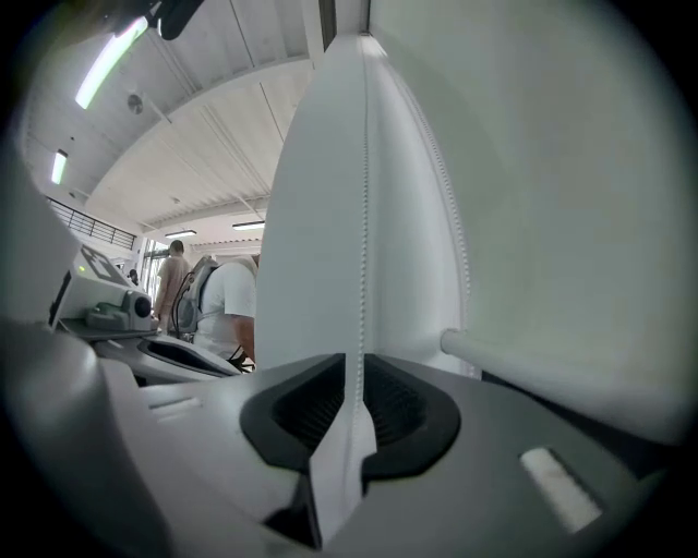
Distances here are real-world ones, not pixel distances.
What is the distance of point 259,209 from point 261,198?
0.207 metres

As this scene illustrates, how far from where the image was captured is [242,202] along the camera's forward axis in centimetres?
254.2

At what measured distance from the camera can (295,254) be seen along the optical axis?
6.03 inches

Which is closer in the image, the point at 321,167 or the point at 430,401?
the point at 430,401

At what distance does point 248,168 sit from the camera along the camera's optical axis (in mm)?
1832

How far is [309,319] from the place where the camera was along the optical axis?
0.143 m

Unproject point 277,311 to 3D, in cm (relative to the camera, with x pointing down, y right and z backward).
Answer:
(3.3, -6.9, -14.7)

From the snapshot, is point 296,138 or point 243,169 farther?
point 243,169

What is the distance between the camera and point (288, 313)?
147 millimetres

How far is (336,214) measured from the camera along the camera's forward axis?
15.4 cm

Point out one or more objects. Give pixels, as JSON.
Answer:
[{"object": "bead chain", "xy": [364, 219]}]

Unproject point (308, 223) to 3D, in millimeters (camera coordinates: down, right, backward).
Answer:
(-52, -42, -156)

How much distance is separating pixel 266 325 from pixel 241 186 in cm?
304.5

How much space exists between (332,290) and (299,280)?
33 millimetres

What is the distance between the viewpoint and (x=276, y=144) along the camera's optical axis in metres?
1.527

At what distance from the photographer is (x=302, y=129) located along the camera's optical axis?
183 mm

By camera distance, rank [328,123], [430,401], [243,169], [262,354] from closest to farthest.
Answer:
[430,401] < [262,354] < [328,123] < [243,169]

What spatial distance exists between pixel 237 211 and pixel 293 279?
337.8 cm
